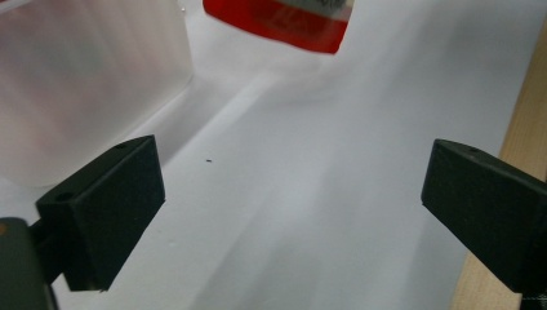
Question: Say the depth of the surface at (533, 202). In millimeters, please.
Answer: Approx. 62 millimeters.

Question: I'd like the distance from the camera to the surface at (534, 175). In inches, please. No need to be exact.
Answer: Approx. 7 inches.

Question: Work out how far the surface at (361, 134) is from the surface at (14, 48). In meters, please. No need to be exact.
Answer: Approx. 0.18 meters.

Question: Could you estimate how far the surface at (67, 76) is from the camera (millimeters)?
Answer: Approx. 133 millimeters.

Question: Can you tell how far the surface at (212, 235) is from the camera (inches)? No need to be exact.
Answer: Approx. 6 inches.

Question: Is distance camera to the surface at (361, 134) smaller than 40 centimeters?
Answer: Yes.

